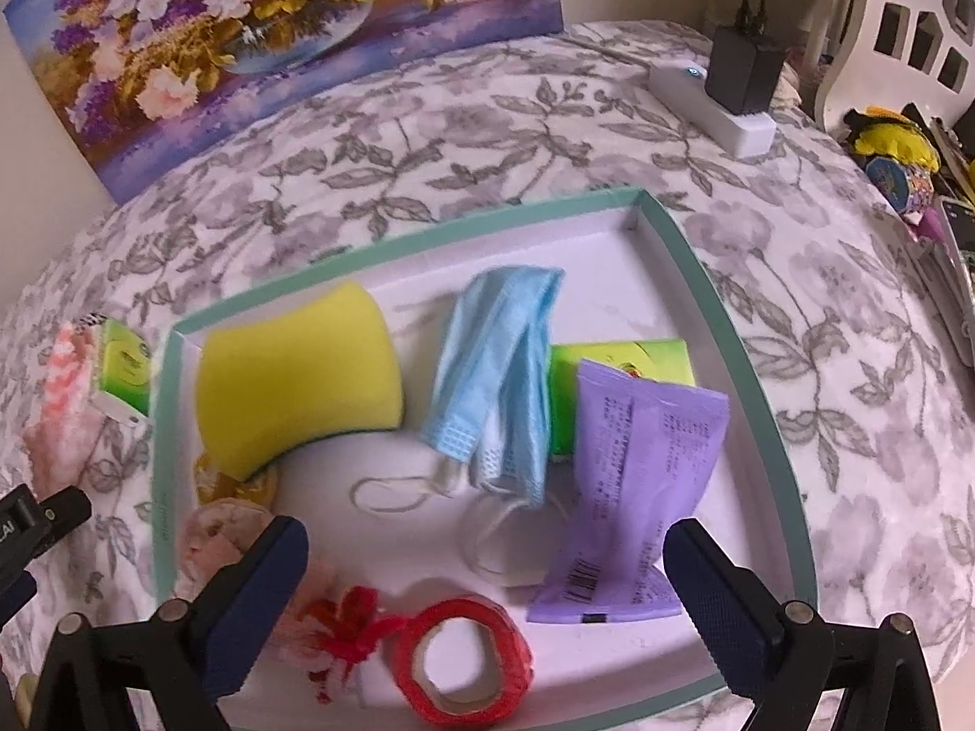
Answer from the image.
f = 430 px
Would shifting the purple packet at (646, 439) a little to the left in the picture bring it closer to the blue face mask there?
yes

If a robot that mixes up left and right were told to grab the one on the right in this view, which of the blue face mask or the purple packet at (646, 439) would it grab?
the blue face mask

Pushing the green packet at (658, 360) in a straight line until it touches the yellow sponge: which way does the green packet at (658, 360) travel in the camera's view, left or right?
left

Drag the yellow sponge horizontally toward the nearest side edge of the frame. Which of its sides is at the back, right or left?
right

